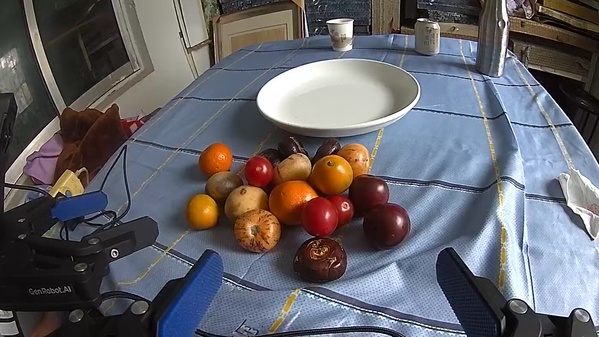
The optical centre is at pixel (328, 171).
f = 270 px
[request] What is the position of the silver bottle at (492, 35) expressed in the camera frame? Axes: x right, y down, z forward. Answer in centimeters.
[reply] (34.4, -29.9, 42.8)
